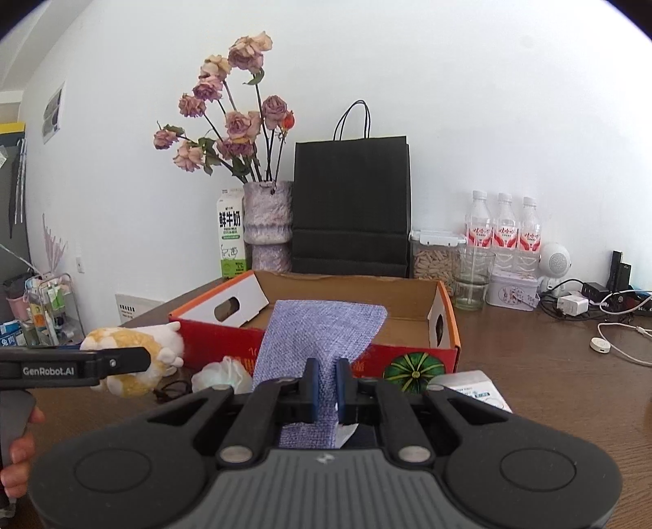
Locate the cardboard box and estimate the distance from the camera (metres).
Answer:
(408,290), 0.475 metres

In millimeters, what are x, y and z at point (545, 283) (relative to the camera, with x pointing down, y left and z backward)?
(-24, -495, -560)

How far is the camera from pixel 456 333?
0.923 ft

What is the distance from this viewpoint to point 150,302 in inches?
42.04

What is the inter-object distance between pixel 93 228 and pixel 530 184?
166.7 cm

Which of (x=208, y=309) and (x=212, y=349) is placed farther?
(x=208, y=309)

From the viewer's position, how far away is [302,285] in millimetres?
521

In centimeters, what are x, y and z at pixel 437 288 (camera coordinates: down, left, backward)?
(-0.8, -17.4, -45.9)

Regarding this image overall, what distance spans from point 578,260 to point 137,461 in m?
0.838

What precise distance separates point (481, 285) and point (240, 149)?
55.0 centimetres

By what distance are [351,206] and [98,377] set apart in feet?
1.819

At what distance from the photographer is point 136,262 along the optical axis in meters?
1.037

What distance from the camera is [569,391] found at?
0.264 metres

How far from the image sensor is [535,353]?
1.169 ft

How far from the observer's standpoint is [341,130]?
0.642 metres

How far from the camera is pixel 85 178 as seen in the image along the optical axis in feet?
3.396

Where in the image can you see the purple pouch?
(321, 337)

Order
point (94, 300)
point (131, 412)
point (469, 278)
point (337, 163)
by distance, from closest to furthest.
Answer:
point (131, 412) → point (469, 278) → point (337, 163) → point (94, 300)
